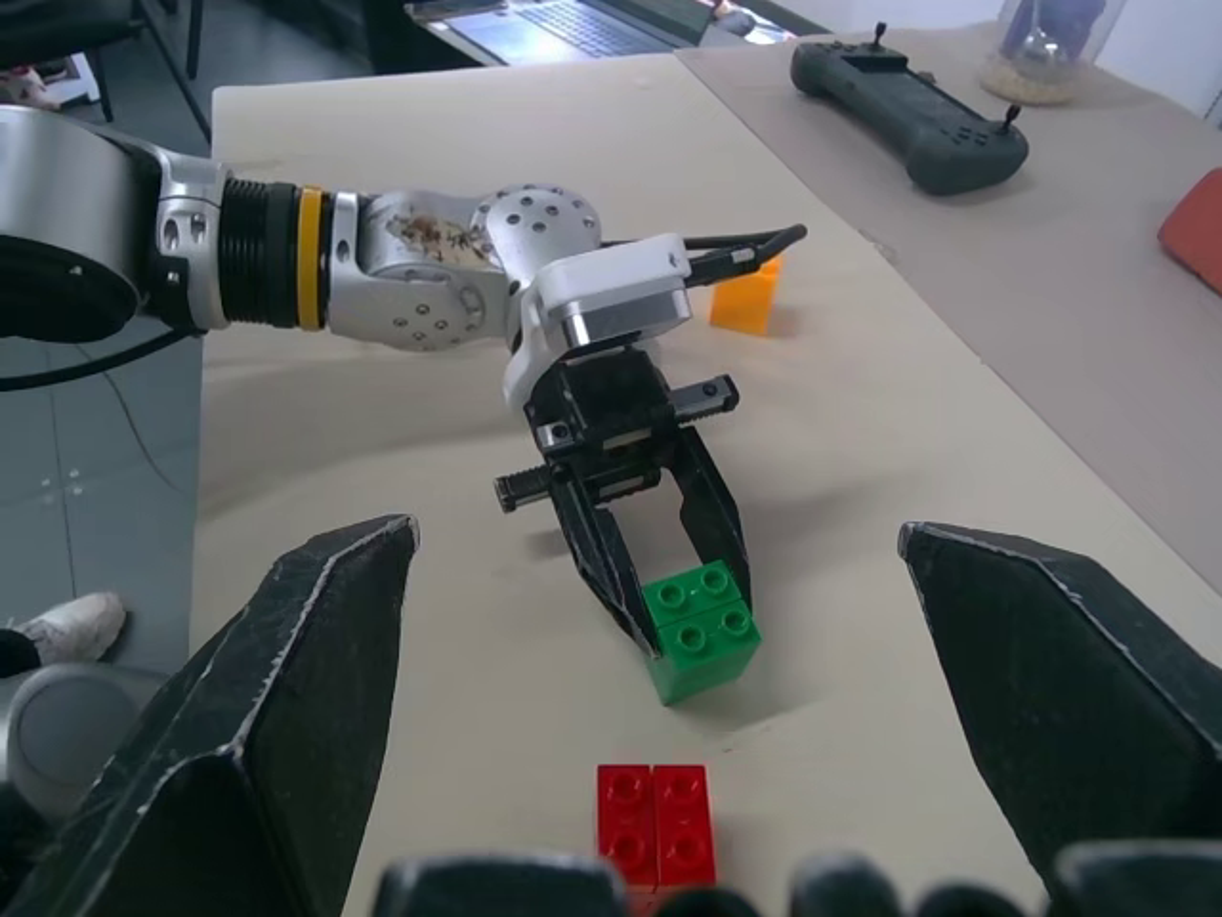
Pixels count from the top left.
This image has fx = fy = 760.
1. If you read the image row by row starting at the top edge, which of the green block at (x=711, y=644) or the laptop comes up first?
the laptop
2. Rotating the picture 90 degrees counterclockwise, which would sit farther left, the green block at (x=711, y=644) or the laptop?
the laptop
3. Suppose a cable pulls the green block at (x=711, y=644) and the laptop toward the lens at the same speed. Does the laptop arrive first?
no
4. Suppose one were moved onto the camera's line of sight to the other, both keeping their distances. Which of the laptop or the green block at (x=711, y=644) would do the blocking?
the green block
